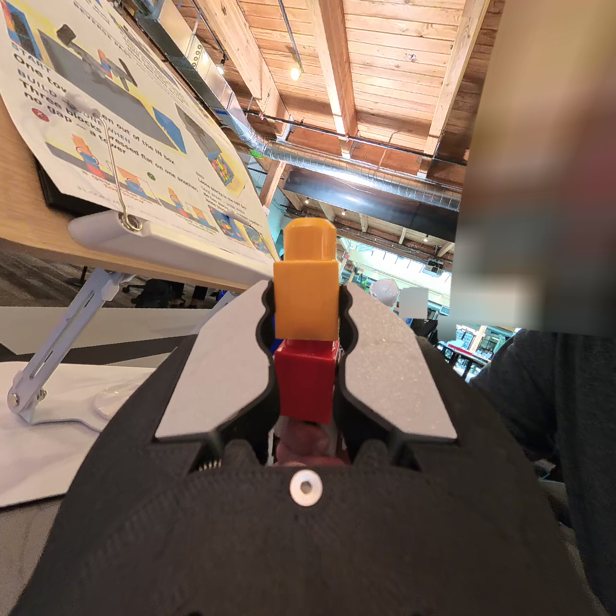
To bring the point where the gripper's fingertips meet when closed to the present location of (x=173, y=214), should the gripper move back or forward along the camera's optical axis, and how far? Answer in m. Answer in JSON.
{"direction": "forward", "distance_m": 0.041}

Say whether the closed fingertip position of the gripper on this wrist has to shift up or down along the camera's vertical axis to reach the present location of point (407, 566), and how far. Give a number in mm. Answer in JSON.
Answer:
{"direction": "down", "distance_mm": 51}

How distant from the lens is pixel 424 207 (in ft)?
13.804

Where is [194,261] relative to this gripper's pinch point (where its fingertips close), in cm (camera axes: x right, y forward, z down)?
(-8.0, 4.1, -2.2)

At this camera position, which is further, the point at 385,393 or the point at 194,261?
the point at 194,261

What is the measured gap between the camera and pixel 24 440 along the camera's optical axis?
0.184m

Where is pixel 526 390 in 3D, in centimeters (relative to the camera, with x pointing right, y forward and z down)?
(30.5, 36.1, 11.5)

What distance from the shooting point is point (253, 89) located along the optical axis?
3504 mm

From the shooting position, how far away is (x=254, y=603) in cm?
3.7

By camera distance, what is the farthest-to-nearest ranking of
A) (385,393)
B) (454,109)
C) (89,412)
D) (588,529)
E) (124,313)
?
1. (454,109)
2. (124,313)
3. (588,529)
4. (89,412)
5. (385,393)

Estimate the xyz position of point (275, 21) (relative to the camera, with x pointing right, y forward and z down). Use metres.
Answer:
(-0.360, 2.859, -3.164)

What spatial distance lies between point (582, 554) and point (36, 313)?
733 millimetres

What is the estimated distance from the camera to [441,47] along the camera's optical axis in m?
2.454

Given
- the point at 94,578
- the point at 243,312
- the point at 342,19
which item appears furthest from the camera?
the point at 342,19

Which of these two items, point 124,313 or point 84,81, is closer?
point 84,81

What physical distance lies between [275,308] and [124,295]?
3477mm

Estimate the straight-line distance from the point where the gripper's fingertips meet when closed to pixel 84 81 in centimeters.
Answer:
20.3

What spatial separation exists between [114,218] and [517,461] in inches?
6.91

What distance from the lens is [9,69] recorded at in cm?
12.7

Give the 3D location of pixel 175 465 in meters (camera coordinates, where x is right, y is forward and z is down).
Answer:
(-0.029, 0.056, 0.034)

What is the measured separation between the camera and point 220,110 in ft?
11.282

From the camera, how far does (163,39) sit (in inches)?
99.73

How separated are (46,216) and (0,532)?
0.168m

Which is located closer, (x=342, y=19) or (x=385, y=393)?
(x=385, y=393)

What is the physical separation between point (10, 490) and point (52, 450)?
3.4cm

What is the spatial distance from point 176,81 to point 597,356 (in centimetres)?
59.3

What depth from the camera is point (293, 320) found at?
4.99 inches
